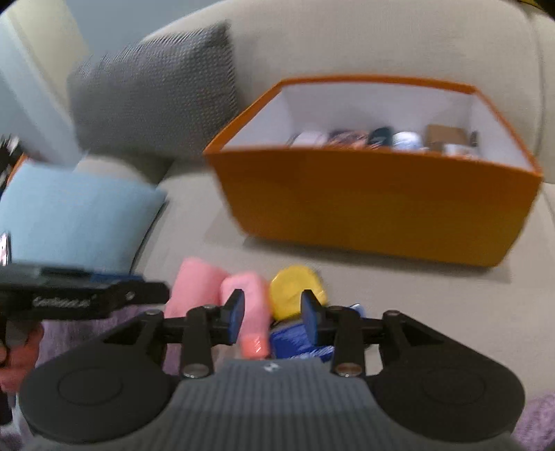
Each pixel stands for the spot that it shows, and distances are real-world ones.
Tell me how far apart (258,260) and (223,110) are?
23.6 centimetres

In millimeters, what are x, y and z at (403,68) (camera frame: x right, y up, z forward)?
(174, 229, 280)

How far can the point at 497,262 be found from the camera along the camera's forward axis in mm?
173

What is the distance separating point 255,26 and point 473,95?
0.33 metres

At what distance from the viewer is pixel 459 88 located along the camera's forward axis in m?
0.24

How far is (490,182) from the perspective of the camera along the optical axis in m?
0.13

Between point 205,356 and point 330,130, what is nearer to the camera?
point 205,356

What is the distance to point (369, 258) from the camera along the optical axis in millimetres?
235

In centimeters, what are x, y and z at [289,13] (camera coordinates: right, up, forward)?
(1.3, 31.0, 26.8)

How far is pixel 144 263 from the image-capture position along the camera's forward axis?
0.997ft

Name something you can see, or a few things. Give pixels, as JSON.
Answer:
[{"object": "orange box", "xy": [375, 205]}, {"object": "pink cylinder", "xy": [193, 288]}, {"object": "blue pack", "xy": [295, 340]}, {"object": "pink bottle", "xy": [250, 308]}]

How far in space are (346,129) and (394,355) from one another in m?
0.36

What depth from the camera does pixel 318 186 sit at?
0.19m

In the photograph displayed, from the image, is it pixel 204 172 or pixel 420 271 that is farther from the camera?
pixel 204 172

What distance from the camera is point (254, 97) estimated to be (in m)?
0.39

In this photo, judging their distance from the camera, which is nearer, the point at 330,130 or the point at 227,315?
the point at 227,315

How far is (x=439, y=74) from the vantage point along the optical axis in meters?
0.26

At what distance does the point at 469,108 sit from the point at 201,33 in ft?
1.26
